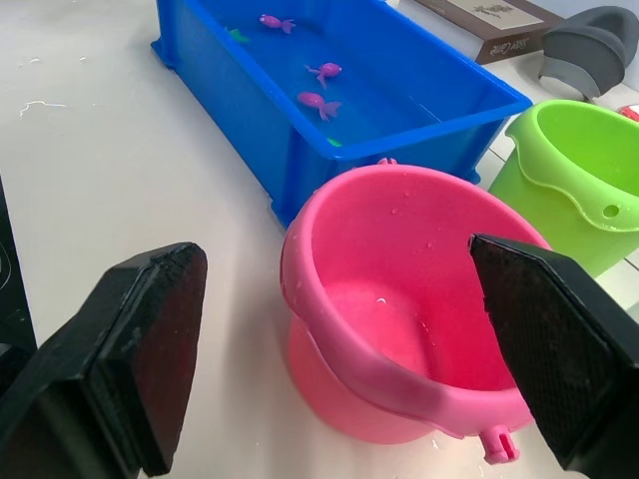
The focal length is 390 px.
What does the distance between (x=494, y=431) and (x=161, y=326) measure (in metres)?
0.10

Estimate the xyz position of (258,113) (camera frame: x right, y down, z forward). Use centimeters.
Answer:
(-3.8, -7.6, 24.1)

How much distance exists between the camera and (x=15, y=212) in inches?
9.13

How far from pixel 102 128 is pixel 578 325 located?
1.080 feet

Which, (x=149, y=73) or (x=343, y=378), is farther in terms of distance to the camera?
(x=149, y=73)

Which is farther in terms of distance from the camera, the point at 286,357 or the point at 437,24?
the point at 437,24

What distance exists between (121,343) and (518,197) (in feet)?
0.81

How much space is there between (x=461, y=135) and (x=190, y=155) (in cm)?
19.4

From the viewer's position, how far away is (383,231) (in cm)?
20.0

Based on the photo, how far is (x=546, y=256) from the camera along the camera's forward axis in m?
0.07

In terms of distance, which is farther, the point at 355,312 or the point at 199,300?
the point at 355,312

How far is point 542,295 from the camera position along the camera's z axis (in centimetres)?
7.0

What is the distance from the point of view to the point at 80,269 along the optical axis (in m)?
0.21

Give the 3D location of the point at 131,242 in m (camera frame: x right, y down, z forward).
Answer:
(-0.111, 0.004, 0.230)

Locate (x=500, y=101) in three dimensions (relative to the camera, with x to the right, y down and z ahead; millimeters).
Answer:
(140, -104, 299)

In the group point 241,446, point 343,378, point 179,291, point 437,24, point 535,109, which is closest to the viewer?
point 179,291

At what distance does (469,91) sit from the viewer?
0.32 meters

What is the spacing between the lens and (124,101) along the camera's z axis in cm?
32.4

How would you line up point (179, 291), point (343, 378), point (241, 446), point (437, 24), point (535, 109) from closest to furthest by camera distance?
point (179, 291), point (343, 378), point (241, 446), point (535, 109), point (437, 24)

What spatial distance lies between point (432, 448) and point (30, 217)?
0.26 meters

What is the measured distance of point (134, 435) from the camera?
6.1 cm

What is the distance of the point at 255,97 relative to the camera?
9.31 inches

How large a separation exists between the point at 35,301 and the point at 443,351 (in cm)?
21.1
